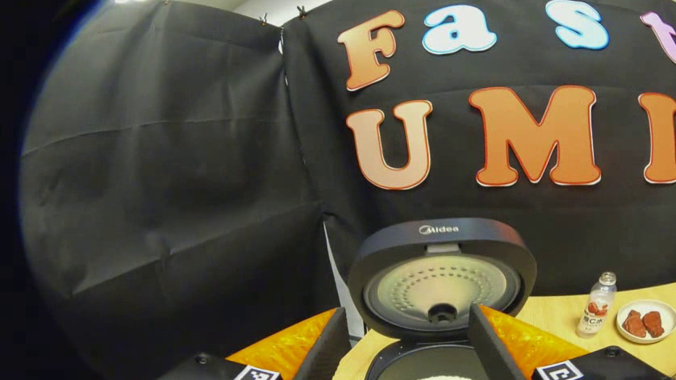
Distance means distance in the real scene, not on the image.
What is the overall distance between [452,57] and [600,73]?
0.47 meters

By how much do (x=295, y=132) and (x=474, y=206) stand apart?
0.79m

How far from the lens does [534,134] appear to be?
0.52 m

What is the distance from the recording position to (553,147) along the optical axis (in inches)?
19.39

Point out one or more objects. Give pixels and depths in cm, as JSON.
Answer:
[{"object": "open rice cooker", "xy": [440, 325], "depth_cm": 32.5}]

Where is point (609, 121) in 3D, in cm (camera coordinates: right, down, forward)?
(69.2, -22.5, 36.9)

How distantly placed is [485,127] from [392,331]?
0.62m

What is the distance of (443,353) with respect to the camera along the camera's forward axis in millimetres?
322

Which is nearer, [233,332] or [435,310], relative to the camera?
[435,310]

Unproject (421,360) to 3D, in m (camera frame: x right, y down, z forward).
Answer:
(0.120, 0.329, 0.331)

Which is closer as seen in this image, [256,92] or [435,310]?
[435,310]

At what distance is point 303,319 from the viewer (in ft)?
3.10

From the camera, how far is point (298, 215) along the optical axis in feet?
3.30

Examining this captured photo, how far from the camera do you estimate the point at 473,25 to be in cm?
57.4

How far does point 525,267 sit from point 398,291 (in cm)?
17.6

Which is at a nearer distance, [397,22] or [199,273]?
[199,273]

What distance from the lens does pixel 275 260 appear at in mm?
874

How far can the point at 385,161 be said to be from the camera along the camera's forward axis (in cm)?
87.9
